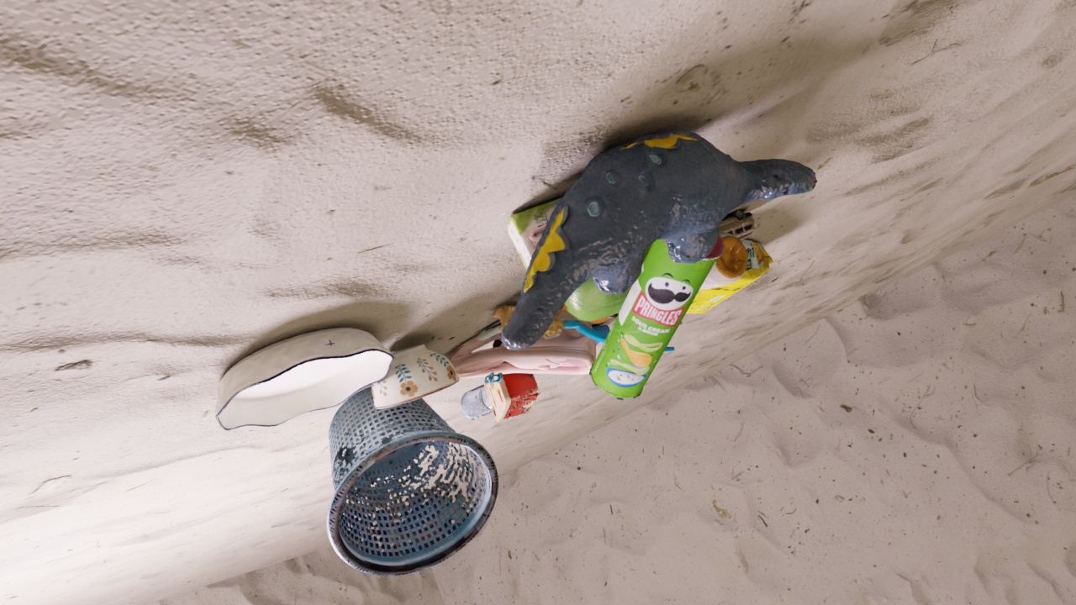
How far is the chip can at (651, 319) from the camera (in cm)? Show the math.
Edges: (677, 262), (609, 394)
Actual size across the view ≈ 16.9 cm
Size in pixels = √((677 − 609)² + (394 − 262)²) = 148 px
Focal length ≈ 770 px
Distance from the camera = focal length × actual size ÷ size in pixels = 770 × 16.9 ÷ 148 = 87.9 cm
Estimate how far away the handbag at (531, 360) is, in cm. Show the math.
Edges: (448, 353), (596, 350)
Actual size across the view ≈ 22.4 cm
Size in pixels = √((596 − 448)² + (353 − 350)²) = 148 px
Distance from the camera = focal length × actual size ÷ size in pixels = 770 × 22.4 ÷ 148 = 116.5 cm
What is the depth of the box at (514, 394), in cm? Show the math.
Edges: (485, 392), (539, 392)
Actual size across the view ≈ 9.3 cm
Size in pixels = 539 − 485 = 54 px
Distance from the camera = focal length × actual size ÷ size in pixels = 770 × 9.3 ÷ 54 = 132.6 cm
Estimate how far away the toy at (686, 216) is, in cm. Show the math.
Edges: (501, 333), (816, 176)
Actual size across the view ≈ 32.5 cm
Size in pixels = √((816 − 501)² + (333 − 176)²) = 352 px
Distance from the camera = focal length × actual size ÷ size in pixels = 770 × 32.5 ÷ 352 = 71.1 cm
